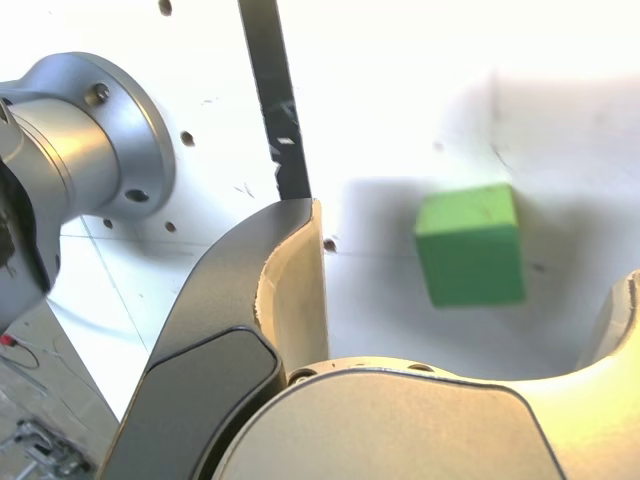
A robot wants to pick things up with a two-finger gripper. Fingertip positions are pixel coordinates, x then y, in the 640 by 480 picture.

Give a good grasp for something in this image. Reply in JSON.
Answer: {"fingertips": [[408, 243], [544, 226]]}

